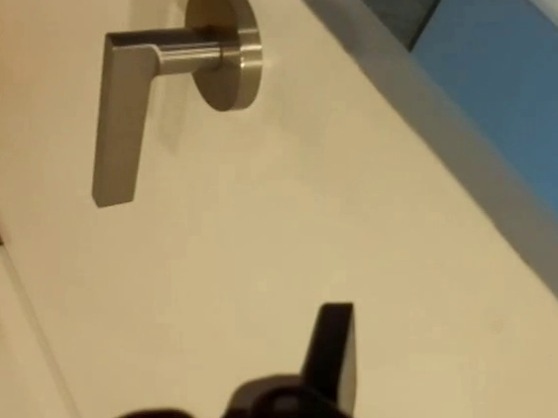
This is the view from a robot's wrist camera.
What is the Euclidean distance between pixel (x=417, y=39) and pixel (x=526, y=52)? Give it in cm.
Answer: The segment joining pixel (x=417, y=39) and pixel (x=526, y=52) has a length of 44.2 cm.
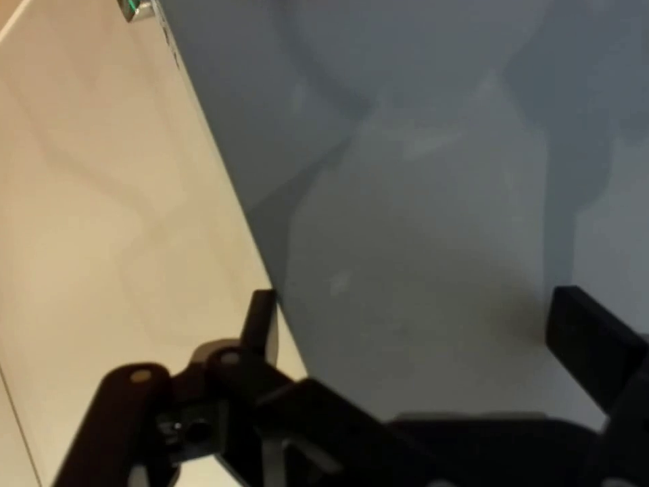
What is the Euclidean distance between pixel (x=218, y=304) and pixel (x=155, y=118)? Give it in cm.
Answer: The segment joining pixel (x=218, y=304) and pixel (x=155, y=118) has a length of 41.9 cm.
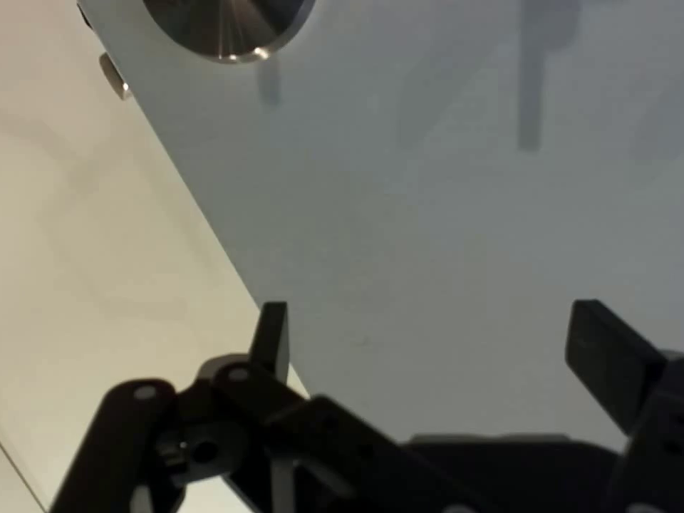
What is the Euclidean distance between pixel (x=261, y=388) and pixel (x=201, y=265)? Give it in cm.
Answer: The segment joining pixel (x=261, y=388) and pixel (x=201, y=265) has a length of 72.6 cm.
